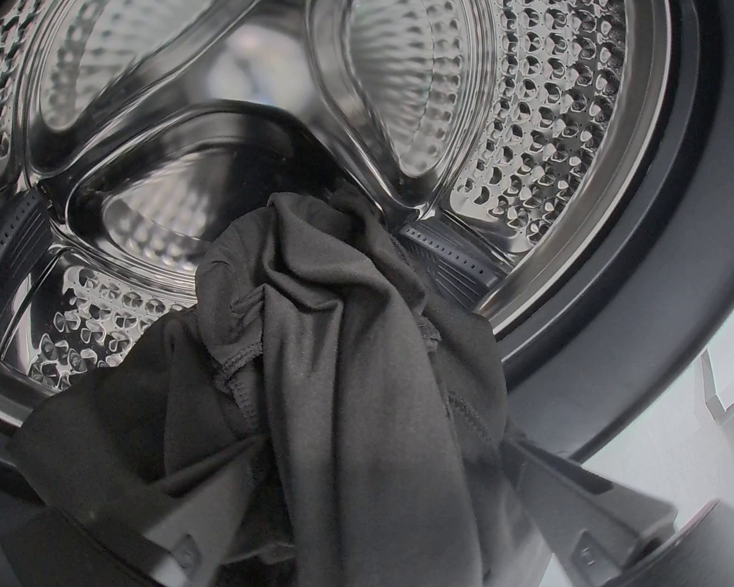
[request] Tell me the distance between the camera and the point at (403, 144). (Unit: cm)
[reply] 25.5
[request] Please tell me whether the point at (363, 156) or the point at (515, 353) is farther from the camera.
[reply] point at (363, 156)
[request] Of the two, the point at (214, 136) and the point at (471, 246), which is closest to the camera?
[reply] point at (214, 136)
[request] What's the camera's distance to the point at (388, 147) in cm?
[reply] 24.6
